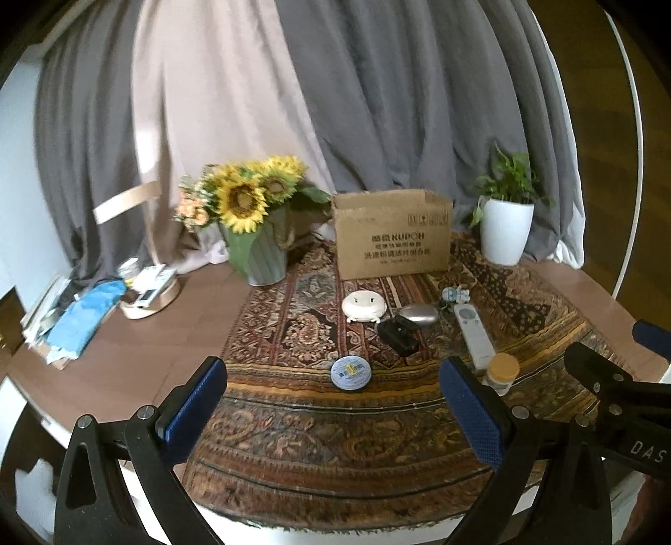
Report the depth value at the black gadget at (x=397, y=336). Give it in cm. Tell me briefly. Looks like 34.1 cm.
Based on this photo, what's the distance between the tan lid at (x=501, y=372) and the round blue tin at (x=350, y=373)? Give it in cm. Tell me briefly. Estimated: 18.1 cm.
The white remote at (x=474, y=336) or the tan lid at (x=501, y=372): which one is farther away from the camera? Tell me briefly. The white remote sits farther back.
Of the white potted plant at (x=505, y=231) and the round blue tin at (x=350, y=373), which has the smaller depth? Tell me briefly. The round blue tin is nearer the lens.
Camera distance of the tiny blue-white figurine at (x=456, y=294)? Give it in cm. Tell me briefly. It's roughly 40.6 cm from the lens.
What's farther from the viewpoint: the silver oval case at (x=418, y=315) or the patterned rug at (x=336, y=440)? Tell me briefly. The silver oval case lies farther out.
Which one is farther, camera-wise: the point at (x=286, y=330) or the open cardboard box at (x=392, y=239)? Tell me briefly. I'd go with the open cardboard box at (x=392, y=239).
